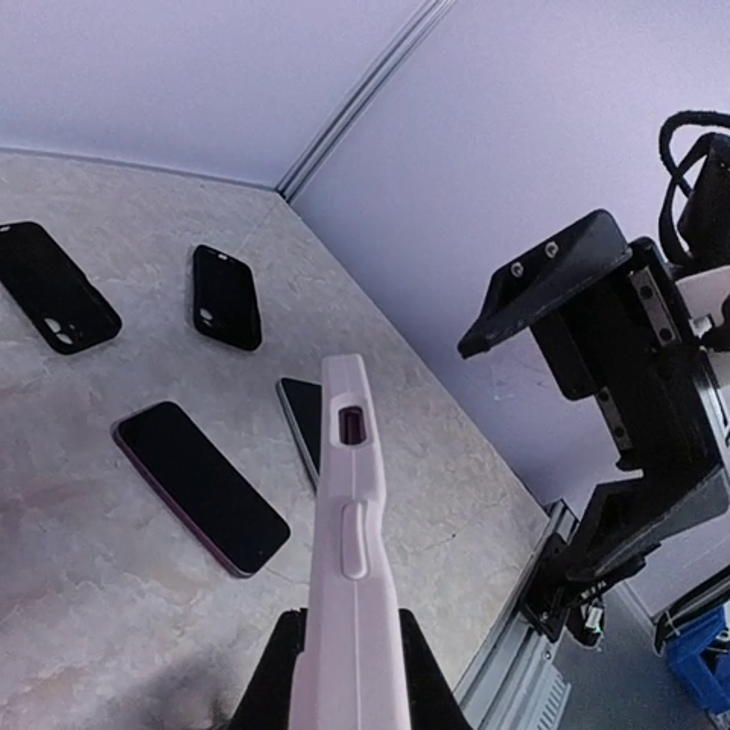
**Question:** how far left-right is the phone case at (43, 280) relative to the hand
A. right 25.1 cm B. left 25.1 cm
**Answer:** B. left 25.1 cm

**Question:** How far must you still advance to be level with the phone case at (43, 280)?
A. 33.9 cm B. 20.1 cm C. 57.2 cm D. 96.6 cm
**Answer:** A. 33.9 cm

